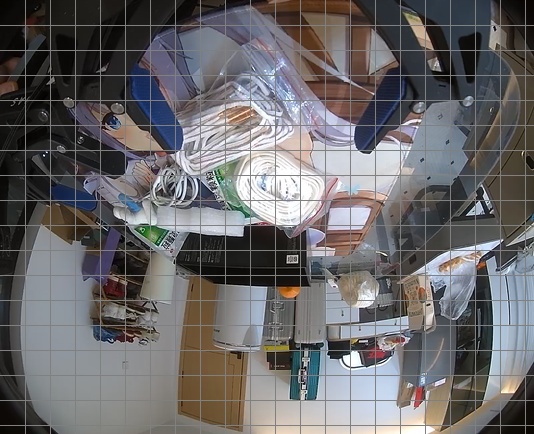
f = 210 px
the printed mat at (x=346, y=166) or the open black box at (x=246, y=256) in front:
the printed mat
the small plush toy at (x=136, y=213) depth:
20.6 cm
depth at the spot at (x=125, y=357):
124.0 cm
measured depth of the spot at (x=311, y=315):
176.2 cm
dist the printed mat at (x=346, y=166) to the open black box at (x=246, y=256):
14.1 cm
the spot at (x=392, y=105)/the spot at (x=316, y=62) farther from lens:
the spot at (x=316, y=62)
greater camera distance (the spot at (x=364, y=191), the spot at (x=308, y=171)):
the spot at (x=364, y=191)
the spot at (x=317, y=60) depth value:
9.9 cm
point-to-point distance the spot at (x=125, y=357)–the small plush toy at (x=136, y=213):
213.5 cm
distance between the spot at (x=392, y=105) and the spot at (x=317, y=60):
6.7 cm
